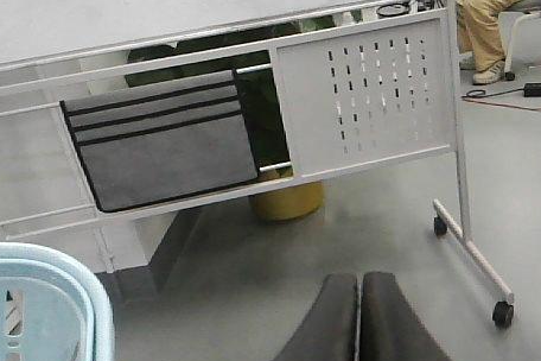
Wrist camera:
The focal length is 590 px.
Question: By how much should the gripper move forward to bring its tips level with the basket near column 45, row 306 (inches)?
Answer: 6.6

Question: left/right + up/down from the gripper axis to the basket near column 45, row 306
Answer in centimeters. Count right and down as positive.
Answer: [-16.4, 11.0]

